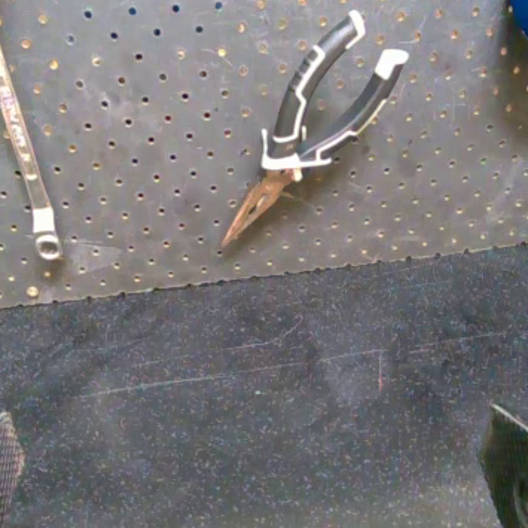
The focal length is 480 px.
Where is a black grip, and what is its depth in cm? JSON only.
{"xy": [316, 149], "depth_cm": 29.8}
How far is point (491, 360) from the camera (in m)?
0.302
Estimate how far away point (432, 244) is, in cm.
39.5
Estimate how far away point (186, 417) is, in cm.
27.8
